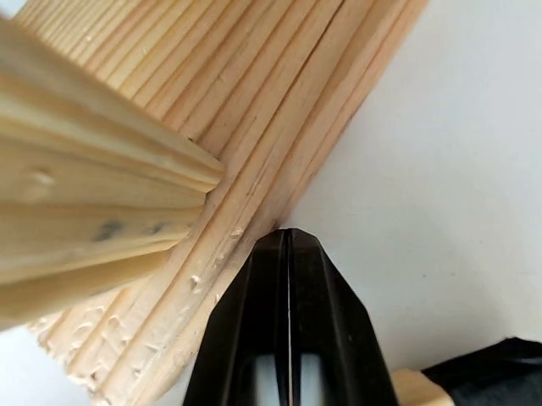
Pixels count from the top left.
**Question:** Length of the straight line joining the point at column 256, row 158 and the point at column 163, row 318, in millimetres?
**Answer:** 69

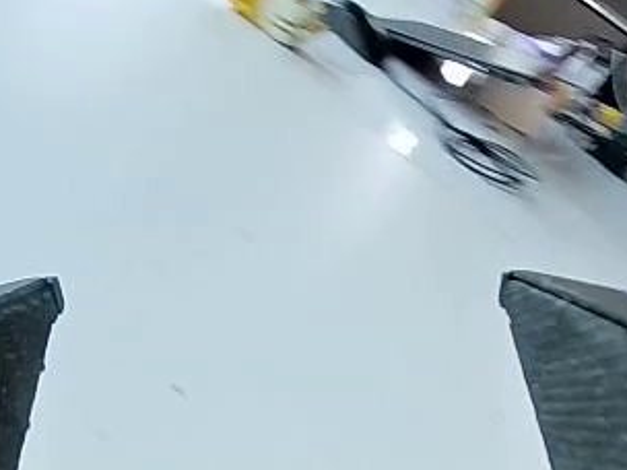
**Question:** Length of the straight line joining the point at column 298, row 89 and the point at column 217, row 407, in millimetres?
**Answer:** 338

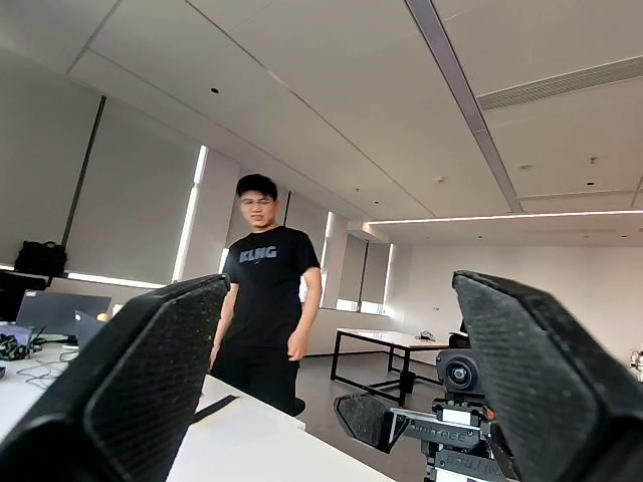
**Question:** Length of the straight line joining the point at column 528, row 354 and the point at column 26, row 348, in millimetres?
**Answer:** 1532

